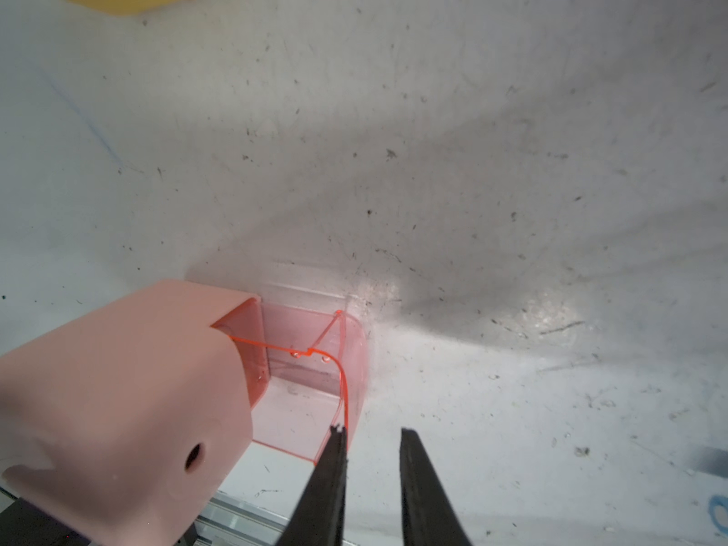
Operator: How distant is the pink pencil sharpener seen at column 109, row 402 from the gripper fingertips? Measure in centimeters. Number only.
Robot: 7.7
